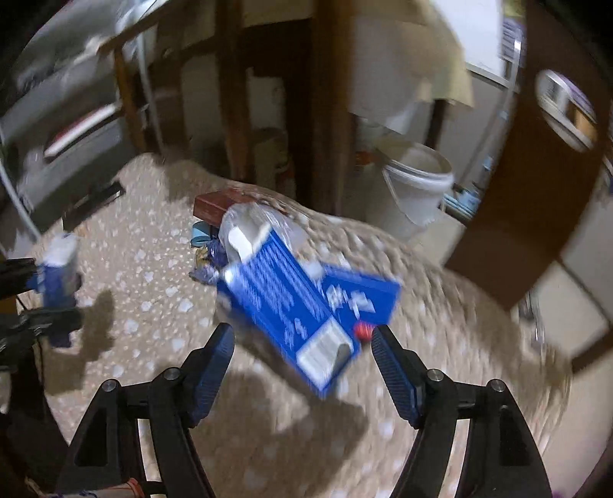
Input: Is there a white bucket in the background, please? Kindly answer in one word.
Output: Yes
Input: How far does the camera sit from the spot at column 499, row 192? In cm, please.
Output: 12.1 cm
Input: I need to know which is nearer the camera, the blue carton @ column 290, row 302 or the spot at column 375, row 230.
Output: The blue carton @ column 290, row 302
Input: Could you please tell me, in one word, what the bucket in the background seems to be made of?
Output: Plastic
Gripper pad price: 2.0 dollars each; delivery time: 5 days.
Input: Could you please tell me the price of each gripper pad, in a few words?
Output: 2.0 dollars each
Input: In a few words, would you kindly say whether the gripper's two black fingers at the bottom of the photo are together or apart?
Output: They are apart
